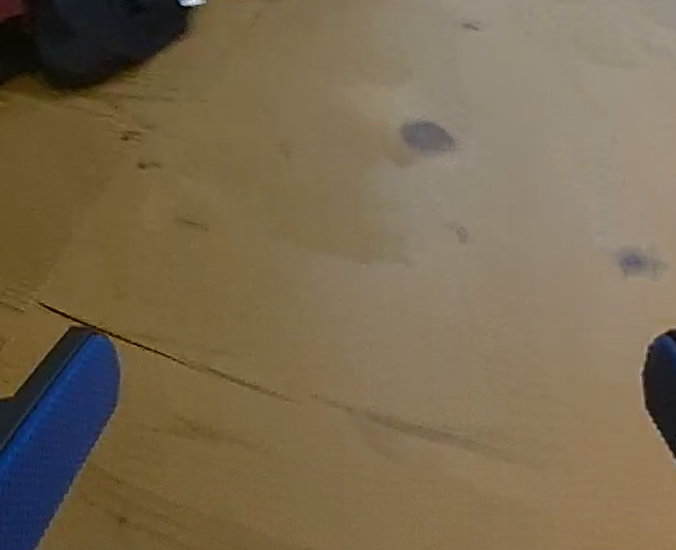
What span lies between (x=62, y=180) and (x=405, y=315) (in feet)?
0.689

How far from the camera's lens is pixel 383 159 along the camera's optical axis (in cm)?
34.0

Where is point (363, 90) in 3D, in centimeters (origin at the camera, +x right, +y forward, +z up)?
(1.5, 37.7, 11.2)

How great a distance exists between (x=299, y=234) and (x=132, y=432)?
0.410 feet

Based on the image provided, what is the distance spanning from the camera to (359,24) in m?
0.421

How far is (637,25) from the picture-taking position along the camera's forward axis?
0.410m

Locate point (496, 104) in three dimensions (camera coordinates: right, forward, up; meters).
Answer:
(0.094, 0.361, 0.100)

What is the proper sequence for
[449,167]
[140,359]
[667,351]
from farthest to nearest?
[449,167], [140,359], [667,351]

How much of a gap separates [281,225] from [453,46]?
184 millimetres

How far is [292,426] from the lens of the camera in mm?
253

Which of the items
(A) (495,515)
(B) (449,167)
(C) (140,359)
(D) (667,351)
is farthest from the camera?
(B) (449,167)

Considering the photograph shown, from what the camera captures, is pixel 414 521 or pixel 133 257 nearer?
pixel 414 521

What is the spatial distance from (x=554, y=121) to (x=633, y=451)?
20.1 cm

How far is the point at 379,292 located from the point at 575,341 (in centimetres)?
9.0

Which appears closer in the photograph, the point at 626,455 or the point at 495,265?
the point at 626,455

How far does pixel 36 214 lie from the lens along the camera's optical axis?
1.075ft

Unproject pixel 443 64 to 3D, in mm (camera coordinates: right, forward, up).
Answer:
(68, 388, 133)

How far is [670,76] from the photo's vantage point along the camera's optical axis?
372 millimetres

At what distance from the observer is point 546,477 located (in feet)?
0.761

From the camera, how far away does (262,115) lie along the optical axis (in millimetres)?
368

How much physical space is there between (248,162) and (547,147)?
0.167 meters

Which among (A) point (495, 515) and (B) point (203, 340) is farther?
(B) point (203, 340)

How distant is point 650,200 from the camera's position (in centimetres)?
31.0
